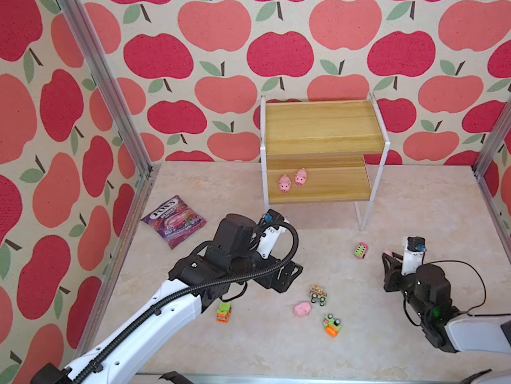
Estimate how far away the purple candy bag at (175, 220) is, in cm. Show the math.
Real size ≈ 11.8 cm
Endpoints: (161, 235), (189, 206)
Size in pixels = √((189 − 161)² + (235 − 206)²) = 40 px
Focal length ≈ 350 px
Depth = focal length × real size / size in pixels = 350 × 11.8 / 40 = 103.2 cm
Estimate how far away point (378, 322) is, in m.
0.896
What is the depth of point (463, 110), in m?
1.105
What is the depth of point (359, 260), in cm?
100.0
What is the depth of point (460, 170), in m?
1.233
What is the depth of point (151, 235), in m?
1.052
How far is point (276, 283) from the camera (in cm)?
70.0
